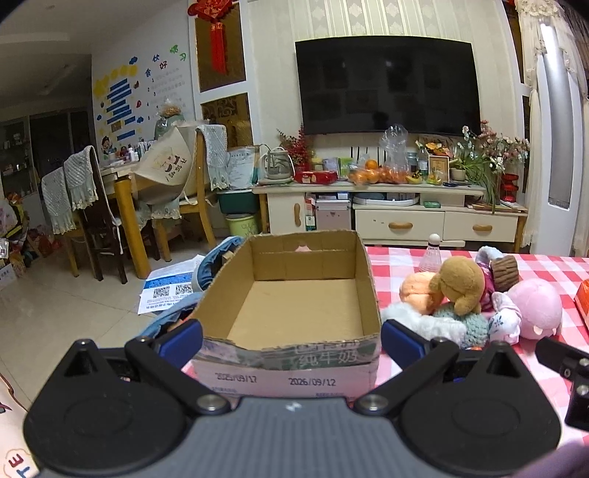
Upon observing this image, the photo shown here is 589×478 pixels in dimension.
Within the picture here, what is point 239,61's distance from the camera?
1.62 m

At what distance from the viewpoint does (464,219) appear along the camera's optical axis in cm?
139.2

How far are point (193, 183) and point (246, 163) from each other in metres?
0.43

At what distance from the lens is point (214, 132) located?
160.1cm

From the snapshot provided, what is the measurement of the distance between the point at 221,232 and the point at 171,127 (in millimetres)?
981

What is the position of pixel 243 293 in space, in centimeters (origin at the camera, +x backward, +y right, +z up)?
(-49.9, -9.1, -6.7)

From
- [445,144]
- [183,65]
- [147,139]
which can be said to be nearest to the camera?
[445,144]

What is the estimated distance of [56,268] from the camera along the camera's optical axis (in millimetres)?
2003

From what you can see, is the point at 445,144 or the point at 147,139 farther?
the point at 147,139

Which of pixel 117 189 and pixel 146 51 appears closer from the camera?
pixel 117 189

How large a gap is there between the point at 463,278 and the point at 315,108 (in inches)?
64.68

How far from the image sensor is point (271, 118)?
1764 millimetres

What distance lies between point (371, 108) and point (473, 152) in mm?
726

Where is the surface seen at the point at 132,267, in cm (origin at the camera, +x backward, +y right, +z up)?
(-183.8, -121.9, -7.6)

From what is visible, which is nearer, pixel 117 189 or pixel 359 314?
pixel 359 314

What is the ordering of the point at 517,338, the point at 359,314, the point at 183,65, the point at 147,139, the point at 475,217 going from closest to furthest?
the point at 517,338 < the point at 359,314 < the point at 475,217 < the point at 183,65 < the point at 147,139

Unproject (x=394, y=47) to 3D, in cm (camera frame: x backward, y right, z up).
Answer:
(-128.9, 64.6, 134.6)

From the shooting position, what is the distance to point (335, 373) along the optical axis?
256mm

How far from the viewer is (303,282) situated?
1.809 ft

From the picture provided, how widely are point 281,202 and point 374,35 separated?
4.293ft

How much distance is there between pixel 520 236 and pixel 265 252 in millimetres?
1697

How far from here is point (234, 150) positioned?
6.159 feet

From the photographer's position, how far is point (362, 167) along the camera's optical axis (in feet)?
5.08
